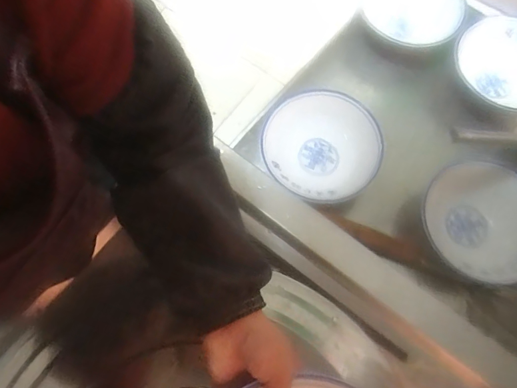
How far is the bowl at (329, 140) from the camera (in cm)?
74.0
